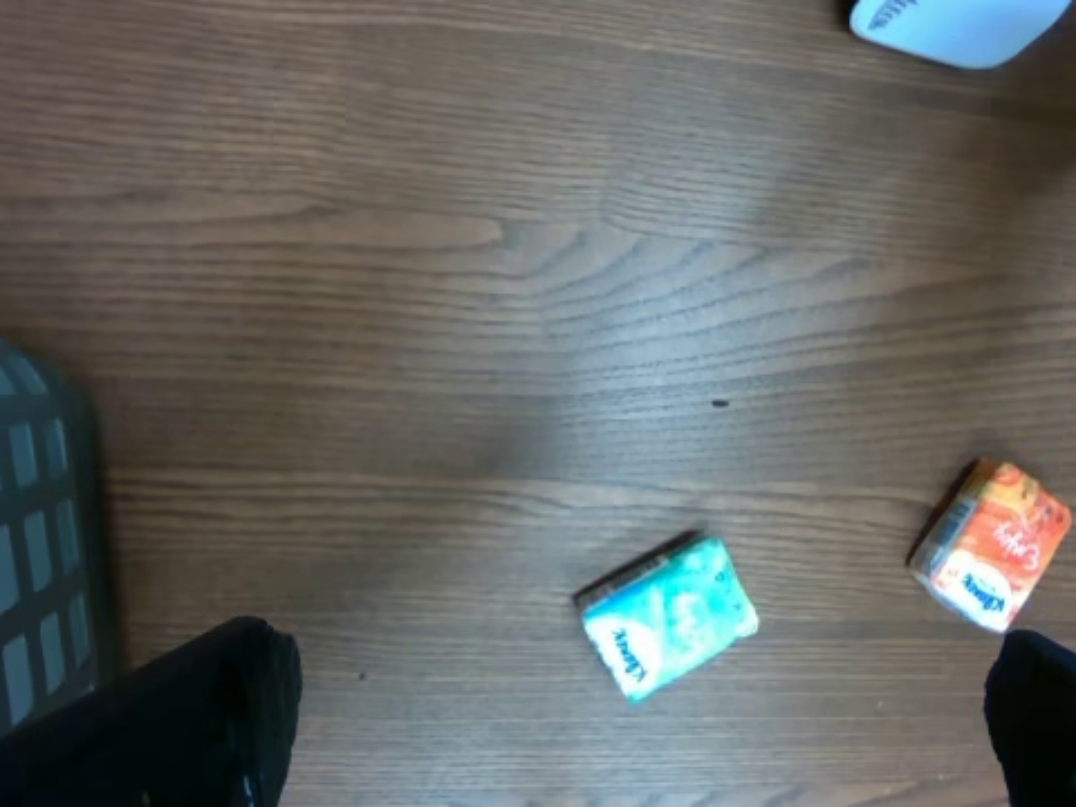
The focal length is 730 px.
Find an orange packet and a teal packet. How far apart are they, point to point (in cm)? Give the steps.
Orange packet: at (987, 548), depth ≈ 36.7 cm
Teal packet: at (669, 613), depth ≈ 34.1 cm
Gap in the image plane ≈ 16.4 cm
Depth gap = 36.7 - 34.1 = 2.6 cm
Straight-line distance = sqrt(gap in the image plane^2 + depth gap^2) = sqrt(16.4^2 + 2.6^2) = 16.6 cm
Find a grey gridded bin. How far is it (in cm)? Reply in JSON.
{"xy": [12, 579], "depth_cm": 23.3}
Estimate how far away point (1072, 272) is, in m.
0.402
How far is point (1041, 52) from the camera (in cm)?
39.1
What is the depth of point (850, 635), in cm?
39.0
